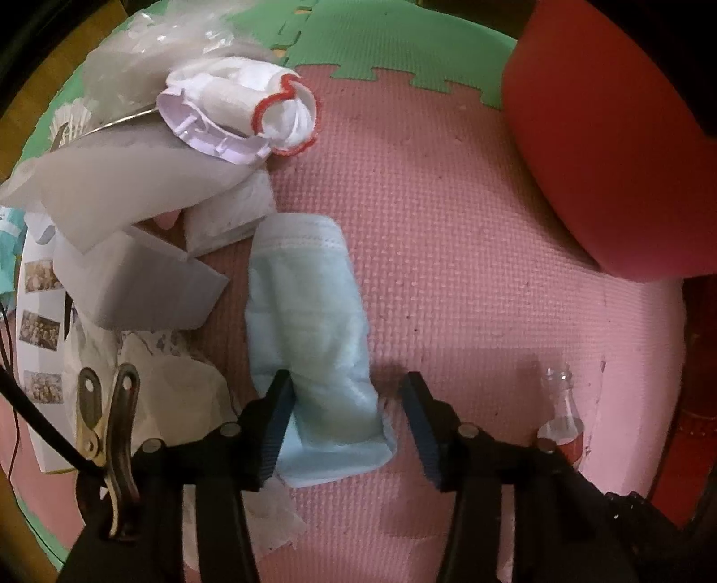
The surface at (133, 306) and the surface at (217, 248): which of them is farther from the lens? Answer: the surface at (217, 248)
The surface at (447, 217) and the surface at (147, 248): which of them is farther from the lens? Answer: the surface at (447, 217)
The surface at (281, 287) and the surface at (516, 258): which of them is farther from the lens? Answer: the surface at (516, 258)
how far away is the surface at (563, 241) from the camera in this shot
In meters, please. Answer: 0.144 m
Can you estimate how far the surface at (217, 248) is from the surface at (281, 287)? In meters, please. Answer: 0.054 m
How far do you reckon the surface at (563, 241) is from the surface at (447, 217)? In meters, please. Answer: 0.096 m
